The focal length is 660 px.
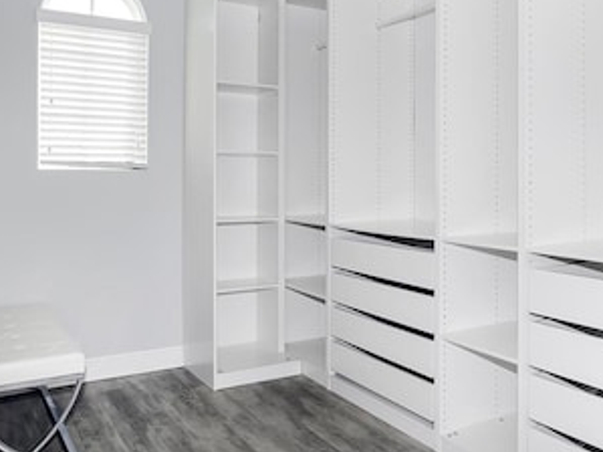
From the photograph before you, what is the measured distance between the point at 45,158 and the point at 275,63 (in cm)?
146

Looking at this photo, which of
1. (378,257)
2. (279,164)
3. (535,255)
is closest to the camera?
(535,255)

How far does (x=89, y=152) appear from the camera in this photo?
3.98m

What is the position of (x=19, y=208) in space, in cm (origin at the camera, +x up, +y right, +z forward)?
(10, -155, 380)

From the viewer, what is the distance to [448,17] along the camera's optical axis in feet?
9.02

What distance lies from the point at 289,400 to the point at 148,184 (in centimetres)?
155

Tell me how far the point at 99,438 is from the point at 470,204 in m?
2.01

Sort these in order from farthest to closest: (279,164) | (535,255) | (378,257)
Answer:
(279,164)
(378,257)
(535,255)

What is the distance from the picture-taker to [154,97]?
407 cm

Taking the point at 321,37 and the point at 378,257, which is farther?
the point at 321,37

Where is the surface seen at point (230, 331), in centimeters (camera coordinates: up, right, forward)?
(-68, -45, 440)

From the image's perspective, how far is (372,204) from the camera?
12.5ft

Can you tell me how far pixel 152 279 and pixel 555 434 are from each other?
8.61 feet

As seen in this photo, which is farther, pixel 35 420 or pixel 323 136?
pixel 323 136

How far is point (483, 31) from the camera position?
286 centimetres

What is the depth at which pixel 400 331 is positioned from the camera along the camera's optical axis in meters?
3.13

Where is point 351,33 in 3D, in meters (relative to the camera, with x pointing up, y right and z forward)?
(1.09, 0.29, 3.65)

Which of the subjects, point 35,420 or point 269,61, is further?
point 269,61

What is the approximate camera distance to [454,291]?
2880 mm

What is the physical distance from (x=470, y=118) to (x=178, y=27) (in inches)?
82.5

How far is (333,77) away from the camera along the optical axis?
142 inches

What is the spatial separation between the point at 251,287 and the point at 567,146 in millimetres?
2153

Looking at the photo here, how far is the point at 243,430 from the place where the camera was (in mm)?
3214
